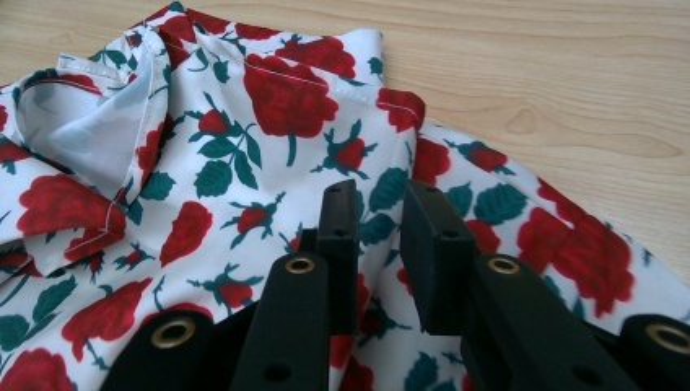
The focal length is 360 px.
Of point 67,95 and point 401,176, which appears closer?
point 401,176

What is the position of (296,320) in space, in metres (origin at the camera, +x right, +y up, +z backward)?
(-0.008, -0.020, -0.057)

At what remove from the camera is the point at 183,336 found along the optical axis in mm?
58

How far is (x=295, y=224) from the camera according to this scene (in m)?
0.146

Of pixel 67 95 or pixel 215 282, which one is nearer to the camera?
pixel 215 282

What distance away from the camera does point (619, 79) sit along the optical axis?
159mm

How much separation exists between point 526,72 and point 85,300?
8.65 inches

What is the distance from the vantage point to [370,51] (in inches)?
6.62

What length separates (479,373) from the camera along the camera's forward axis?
6.6 centimetres

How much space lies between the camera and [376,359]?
0.394ft

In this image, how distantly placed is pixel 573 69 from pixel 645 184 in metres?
0.063

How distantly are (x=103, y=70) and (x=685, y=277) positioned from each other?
0.879 ft

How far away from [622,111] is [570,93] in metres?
0.022

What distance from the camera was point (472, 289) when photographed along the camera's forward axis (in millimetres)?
71

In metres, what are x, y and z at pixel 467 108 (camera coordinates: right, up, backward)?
(0.058, 0.041, -0.165)

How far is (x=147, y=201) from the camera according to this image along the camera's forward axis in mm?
161

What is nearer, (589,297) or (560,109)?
(589,297)

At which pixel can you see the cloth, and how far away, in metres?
(246, 137), 0.157 metres
